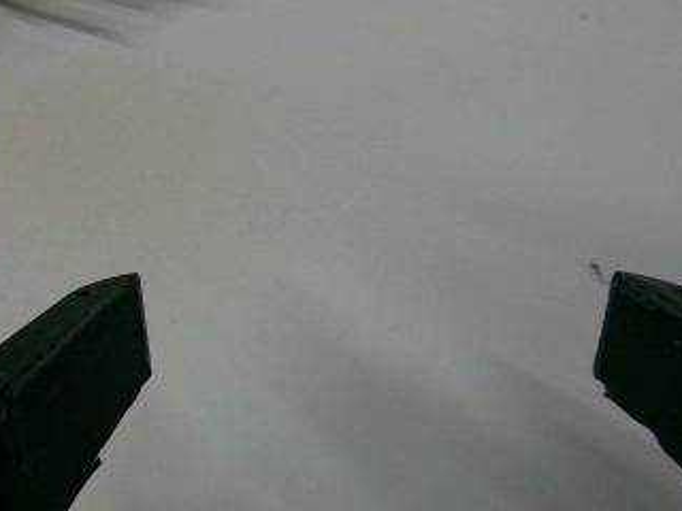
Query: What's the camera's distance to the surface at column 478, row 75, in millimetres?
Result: 212
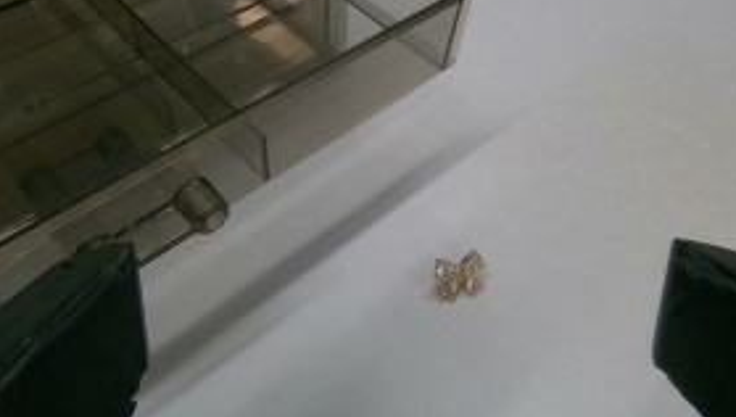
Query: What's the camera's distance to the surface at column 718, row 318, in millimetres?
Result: 79
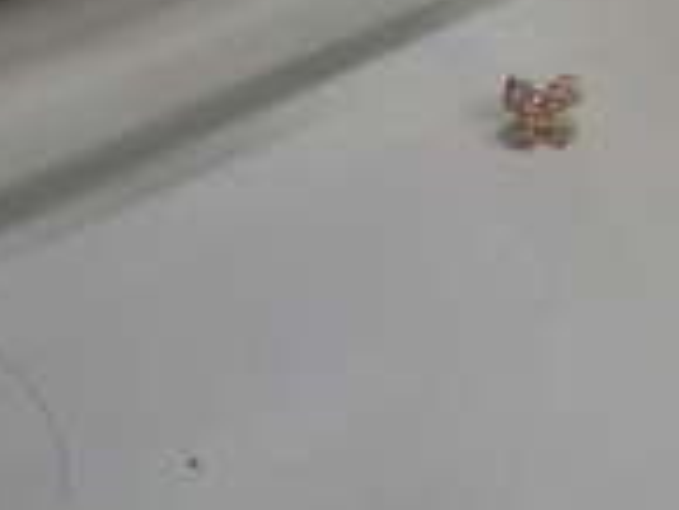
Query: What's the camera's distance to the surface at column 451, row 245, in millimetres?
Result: 188
